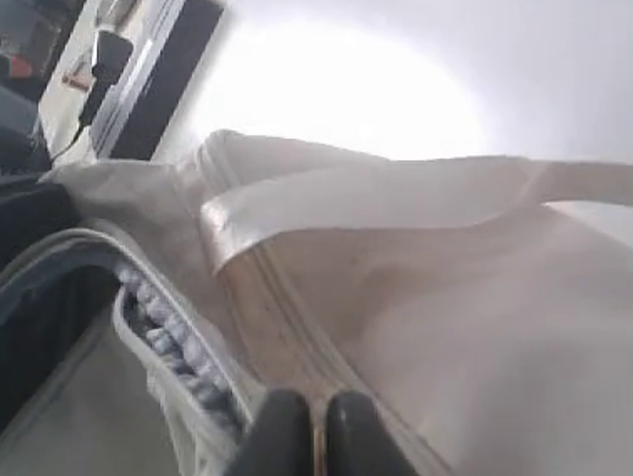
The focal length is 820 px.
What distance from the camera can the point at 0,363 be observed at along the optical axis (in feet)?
1.154

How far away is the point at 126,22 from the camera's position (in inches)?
64.61

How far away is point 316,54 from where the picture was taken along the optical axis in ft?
2.476

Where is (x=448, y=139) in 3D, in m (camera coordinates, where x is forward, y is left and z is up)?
(0.513, -0.082, 0.061)

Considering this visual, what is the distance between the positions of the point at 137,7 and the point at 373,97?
1.113 metres

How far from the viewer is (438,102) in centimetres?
54.1

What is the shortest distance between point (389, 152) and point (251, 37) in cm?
42.4

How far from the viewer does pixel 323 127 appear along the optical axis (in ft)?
2.225

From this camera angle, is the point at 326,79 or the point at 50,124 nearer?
the point at 326,79

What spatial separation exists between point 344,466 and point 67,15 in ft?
9.792

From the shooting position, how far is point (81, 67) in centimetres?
165.1

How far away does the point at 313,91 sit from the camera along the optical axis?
2.378 feet

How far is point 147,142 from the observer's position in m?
1.102

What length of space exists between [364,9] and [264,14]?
0.253m

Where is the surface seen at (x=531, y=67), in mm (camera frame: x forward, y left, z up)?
(473, -123, 97)

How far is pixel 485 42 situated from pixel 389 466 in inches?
18.37

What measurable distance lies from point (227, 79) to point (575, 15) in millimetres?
546

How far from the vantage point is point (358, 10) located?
716 mm

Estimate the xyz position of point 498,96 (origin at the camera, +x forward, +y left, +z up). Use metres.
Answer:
(0.489, -0.107, 0.084)
